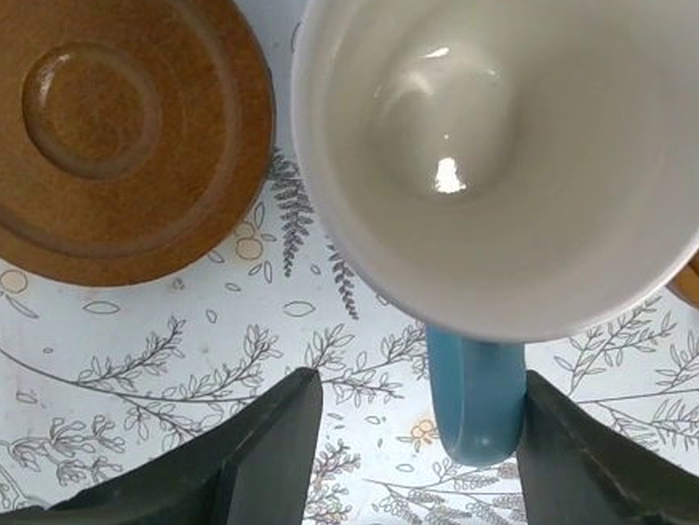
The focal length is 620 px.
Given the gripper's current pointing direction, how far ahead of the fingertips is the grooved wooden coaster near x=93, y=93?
91 mm more.
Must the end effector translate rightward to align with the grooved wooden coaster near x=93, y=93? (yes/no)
no
